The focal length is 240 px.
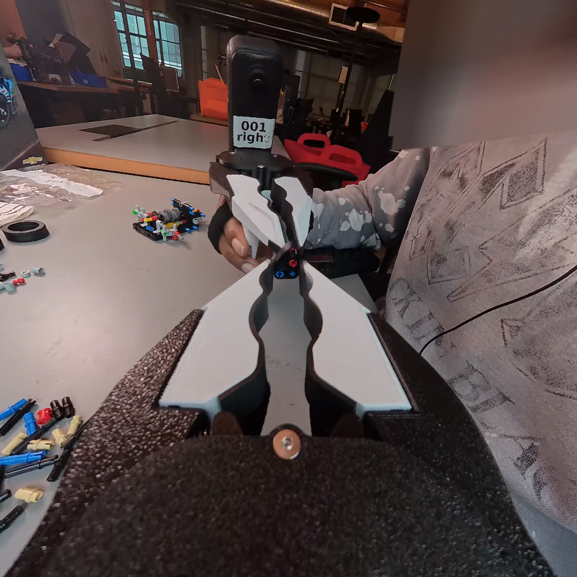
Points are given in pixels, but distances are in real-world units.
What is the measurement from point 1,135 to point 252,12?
634.3cm

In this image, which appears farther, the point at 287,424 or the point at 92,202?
the point at 92,202

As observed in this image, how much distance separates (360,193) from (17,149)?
2.205 ft

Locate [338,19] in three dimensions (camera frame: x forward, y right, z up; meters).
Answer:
(4.398, 0.909, 4.878)

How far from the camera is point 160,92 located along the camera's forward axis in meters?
2.870

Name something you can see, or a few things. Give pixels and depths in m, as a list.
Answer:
- black tyre [25,231]: 0.322 m
- partly built model [168,223]: 0.409 m
- bench [93,312]: 0.252 m
- small black assembly [285,272]: 0.146 m

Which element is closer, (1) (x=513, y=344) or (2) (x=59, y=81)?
(1) (x=513, y=344)

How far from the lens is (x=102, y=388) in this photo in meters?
0.194

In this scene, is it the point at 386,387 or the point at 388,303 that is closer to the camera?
the point at 386,387

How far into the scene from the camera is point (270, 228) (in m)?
0.158

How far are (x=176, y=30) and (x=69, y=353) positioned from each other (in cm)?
648.3

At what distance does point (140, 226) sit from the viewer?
0.389 metres

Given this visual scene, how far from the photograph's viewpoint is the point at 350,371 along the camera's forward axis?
0.072 metres

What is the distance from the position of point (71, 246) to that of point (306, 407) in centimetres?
37.6

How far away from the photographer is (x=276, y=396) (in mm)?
212

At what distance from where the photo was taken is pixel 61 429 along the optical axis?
0.552ft

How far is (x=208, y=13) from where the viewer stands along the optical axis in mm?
4414

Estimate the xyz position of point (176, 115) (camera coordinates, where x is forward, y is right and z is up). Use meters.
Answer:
(3.115, -1.444, 2.225)
